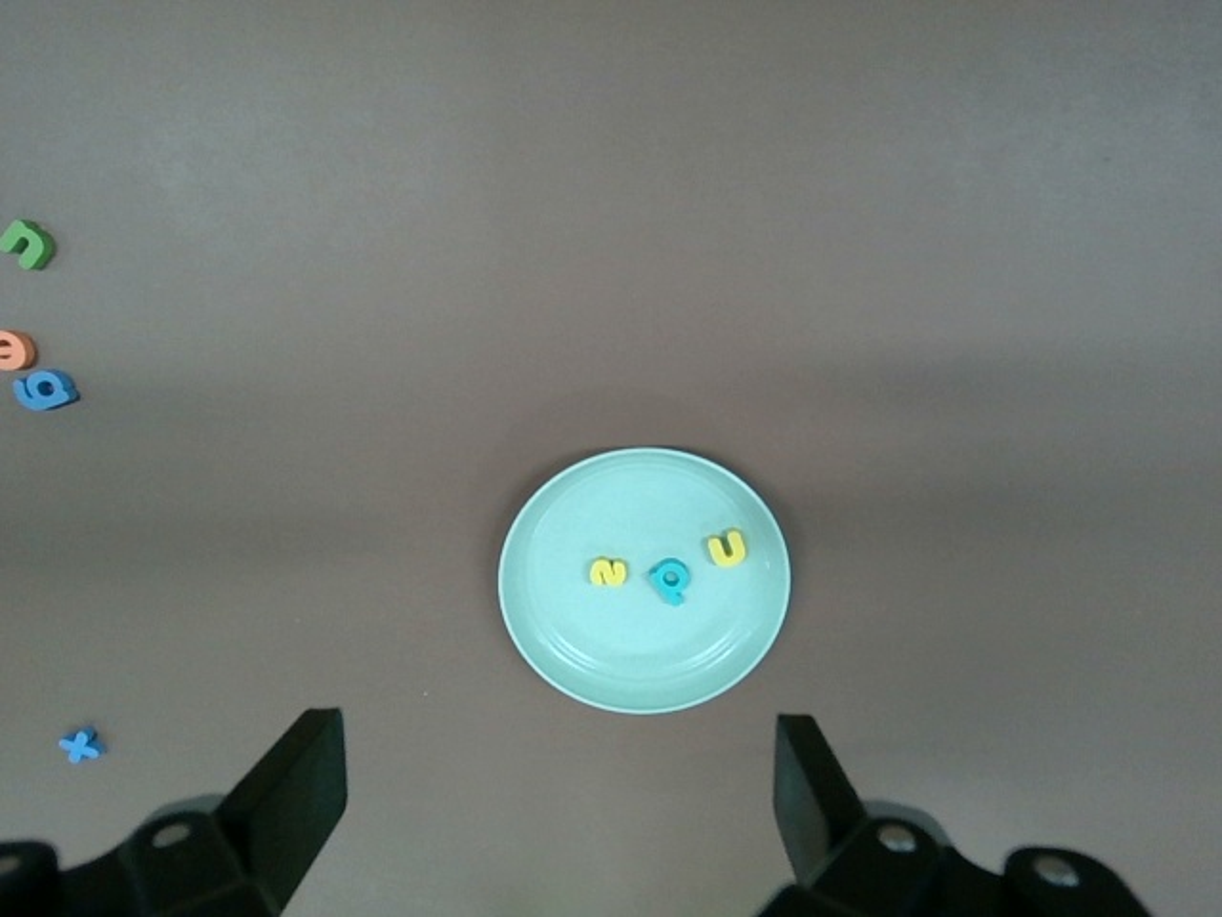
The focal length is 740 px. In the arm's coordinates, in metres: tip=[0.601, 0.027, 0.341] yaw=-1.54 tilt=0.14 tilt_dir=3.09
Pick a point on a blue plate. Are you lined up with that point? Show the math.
Blue plate: at (625, 650)
Going straight down, the gripper lands at: (599, 421)
Offset right in the image ≈ 0.017 m
Offset up in the image ≈ -0.171 m
Image right, in the arm's axes = (cos(yaw), sin(yaw)) = (cos(-1.54), sin(-1.54)) = (0.031, -1.000)
Image up, in the arm's axes = (-sin(yaw), cos(yaw)) = (1.000, 0.031)
Move = offset right * image right + offset up * image up = 0.017 * (0.031, -1.000) + (-0.171) * (1.000, 0.031) = (-0.170, -0.022) m
Goal = tip + move = (0.601, 0.027) + (-0.170, -0.022) = (0.431, 0.005) m
Distance to move = sqrt((-0.170)^2 + (-0.022)^2) = 0.171 m
Lined up (within 0.02 m)? 0.171 >= 0.02, so no
